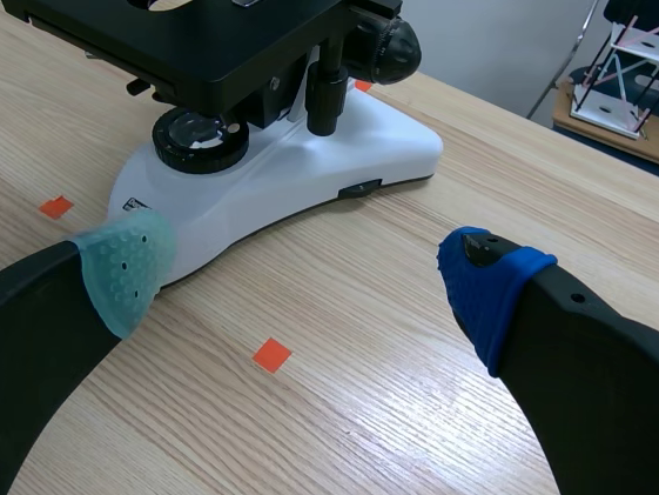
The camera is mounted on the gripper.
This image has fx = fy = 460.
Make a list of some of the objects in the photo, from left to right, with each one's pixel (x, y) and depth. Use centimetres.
orange tape square: [55, 208], 35.7 cm
orange tape square: [271, 355], 30.7 cm

